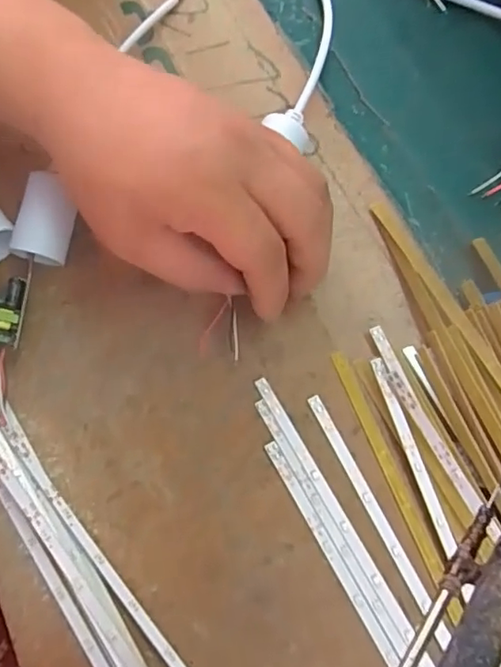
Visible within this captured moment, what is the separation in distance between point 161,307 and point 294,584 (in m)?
0.15

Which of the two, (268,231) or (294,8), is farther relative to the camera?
(294,8)

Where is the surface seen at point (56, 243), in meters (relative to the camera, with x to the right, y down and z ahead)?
(-0.100, -0.047, 0.281)

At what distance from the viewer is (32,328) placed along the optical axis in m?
0.29

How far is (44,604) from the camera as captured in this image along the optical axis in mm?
261

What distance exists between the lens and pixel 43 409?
0.28m

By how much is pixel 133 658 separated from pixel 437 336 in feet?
0.65

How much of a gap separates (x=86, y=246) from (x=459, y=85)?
23.4cm

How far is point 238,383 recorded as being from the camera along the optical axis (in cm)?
28.2

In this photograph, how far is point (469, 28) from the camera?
12.83 inches

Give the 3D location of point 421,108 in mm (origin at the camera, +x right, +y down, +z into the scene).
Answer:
(99, -131, 317)

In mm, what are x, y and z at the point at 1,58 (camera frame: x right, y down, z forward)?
(-104, -114, 221)

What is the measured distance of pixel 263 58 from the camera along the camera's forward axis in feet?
1.06

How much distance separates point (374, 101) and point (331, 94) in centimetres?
2.6

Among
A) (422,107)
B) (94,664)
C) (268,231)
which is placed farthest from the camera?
(422,107)

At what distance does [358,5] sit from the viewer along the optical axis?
0.34m

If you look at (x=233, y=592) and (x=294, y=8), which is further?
(x=294, y=8)

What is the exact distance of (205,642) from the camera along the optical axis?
25.8 cm

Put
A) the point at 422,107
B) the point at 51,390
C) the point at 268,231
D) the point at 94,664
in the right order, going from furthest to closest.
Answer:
the point at 422,107 > the point at 51,390 > the point at 94,664 > the point at 268,231

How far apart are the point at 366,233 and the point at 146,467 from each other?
165mm

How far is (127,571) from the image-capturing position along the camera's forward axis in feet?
0.87

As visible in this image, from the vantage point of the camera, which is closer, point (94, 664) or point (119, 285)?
point (94, 664)
